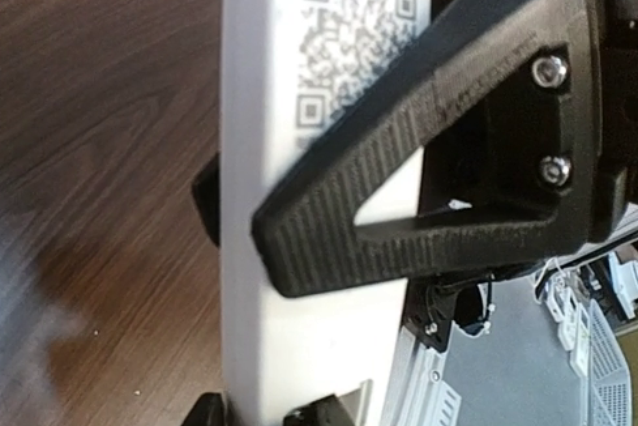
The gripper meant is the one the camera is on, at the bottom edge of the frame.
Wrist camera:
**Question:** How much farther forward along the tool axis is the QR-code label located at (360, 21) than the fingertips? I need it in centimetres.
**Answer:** The QR-code label located at (360, 21) lies ahead of the gripper tips, along the gripper axis, by 0.8 centimetres.

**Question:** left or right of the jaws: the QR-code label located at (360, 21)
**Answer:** For alignment with the QR-code label located at (360, 21), the direction of travel is right.

